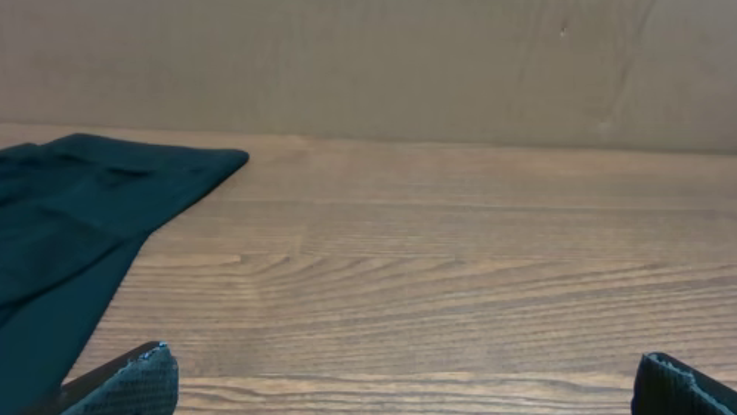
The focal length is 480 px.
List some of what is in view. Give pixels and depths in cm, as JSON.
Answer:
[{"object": "T-shirt", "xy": [37, 229], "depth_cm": 39.8}, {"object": "brown cardboard wall", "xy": [408, 36], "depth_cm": 54.7}]

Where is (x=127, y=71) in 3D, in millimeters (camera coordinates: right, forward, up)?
(-273, 568, 156)

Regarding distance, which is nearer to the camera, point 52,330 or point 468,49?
point 52,330

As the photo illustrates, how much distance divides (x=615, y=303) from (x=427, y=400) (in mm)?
180

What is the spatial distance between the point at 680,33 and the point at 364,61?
1.274ft

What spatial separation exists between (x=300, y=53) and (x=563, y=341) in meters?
0.415

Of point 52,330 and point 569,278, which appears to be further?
point 569,278

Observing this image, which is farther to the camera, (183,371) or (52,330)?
(52,330)

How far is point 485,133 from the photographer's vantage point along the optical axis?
617 mm

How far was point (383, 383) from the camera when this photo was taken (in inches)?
11.58

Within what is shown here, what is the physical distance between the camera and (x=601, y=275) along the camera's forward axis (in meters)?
0.390

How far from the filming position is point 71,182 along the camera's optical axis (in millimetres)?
457

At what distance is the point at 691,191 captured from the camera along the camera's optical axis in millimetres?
528

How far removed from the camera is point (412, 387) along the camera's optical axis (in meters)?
0.291

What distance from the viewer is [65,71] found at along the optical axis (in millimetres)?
569

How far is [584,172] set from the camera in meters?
0.558

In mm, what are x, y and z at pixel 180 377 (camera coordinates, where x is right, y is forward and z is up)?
(-110, 295, -101)

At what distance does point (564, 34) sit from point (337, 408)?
1.600ft
